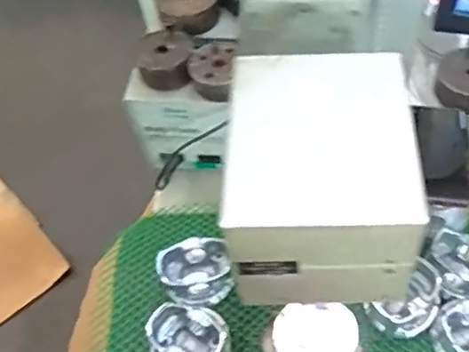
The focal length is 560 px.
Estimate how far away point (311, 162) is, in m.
0.276
